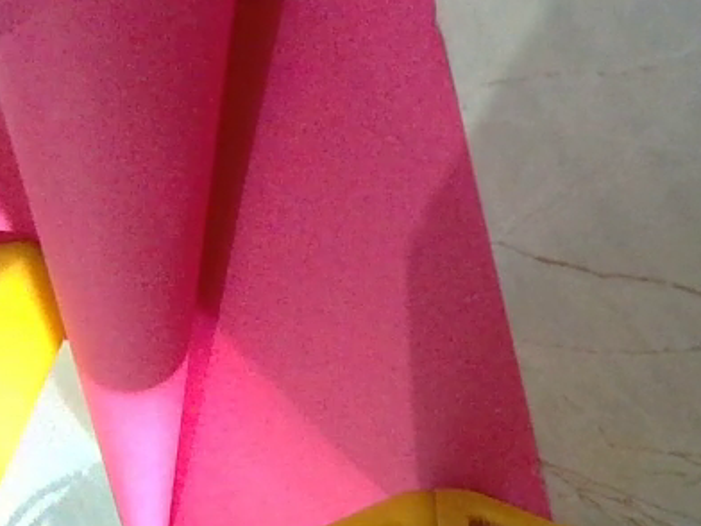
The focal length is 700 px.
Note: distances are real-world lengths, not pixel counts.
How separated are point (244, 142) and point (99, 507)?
128mm

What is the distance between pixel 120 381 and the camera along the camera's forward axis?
11.1cm

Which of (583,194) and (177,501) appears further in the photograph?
(177,501)

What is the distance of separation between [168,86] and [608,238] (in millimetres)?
50

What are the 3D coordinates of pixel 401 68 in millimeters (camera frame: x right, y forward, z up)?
(5, 69, 19)

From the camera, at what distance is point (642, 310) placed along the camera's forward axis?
6.2 centimetres

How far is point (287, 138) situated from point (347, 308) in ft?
0.071

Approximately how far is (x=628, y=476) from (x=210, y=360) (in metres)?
0.065

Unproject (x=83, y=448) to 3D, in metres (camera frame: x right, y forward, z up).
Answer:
(-0.061, 0.169, -0.043)

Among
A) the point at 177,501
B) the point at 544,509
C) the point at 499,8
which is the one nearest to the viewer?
the point at 499,8

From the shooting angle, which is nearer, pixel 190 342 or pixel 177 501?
pixel 190 342

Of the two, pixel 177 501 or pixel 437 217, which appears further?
pixel 177 501

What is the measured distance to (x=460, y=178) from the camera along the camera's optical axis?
0.228ft

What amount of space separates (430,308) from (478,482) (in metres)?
0.024

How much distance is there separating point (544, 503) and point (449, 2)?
0.184 ft

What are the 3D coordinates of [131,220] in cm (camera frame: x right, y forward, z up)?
(-2.7, 9.1, 0.5)

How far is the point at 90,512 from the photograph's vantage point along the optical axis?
18.4 centimetres

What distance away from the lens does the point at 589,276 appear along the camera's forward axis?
0.065 m

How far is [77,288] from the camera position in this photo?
0.333 feet

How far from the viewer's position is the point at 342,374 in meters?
0.093

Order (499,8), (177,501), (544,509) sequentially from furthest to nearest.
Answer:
(177,501), (544,509), (499,8)

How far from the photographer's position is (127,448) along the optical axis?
0.402ft

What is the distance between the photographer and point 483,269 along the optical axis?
2.84 inches
